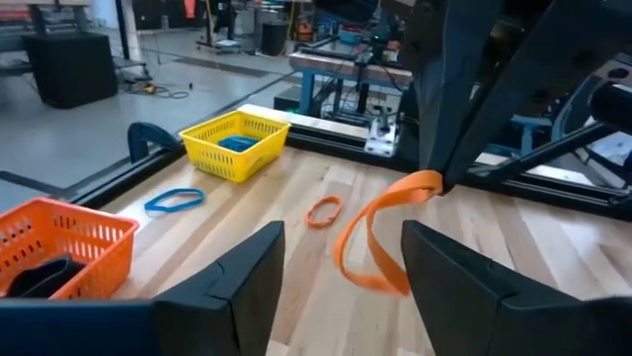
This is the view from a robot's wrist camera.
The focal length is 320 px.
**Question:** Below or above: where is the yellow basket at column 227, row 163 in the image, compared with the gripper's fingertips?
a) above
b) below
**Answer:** a)

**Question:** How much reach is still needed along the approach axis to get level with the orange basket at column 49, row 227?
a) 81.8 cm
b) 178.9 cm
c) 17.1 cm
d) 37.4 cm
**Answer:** c)

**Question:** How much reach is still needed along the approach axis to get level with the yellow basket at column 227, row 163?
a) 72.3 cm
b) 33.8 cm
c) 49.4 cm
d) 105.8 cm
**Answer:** b)

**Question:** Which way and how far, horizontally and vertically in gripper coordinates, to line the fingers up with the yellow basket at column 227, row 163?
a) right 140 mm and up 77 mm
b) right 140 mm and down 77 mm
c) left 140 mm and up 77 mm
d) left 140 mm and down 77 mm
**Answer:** d)

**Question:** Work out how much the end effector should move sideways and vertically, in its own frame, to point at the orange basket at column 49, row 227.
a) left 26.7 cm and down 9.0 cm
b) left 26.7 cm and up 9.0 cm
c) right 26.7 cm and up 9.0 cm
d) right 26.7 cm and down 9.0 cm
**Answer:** a)

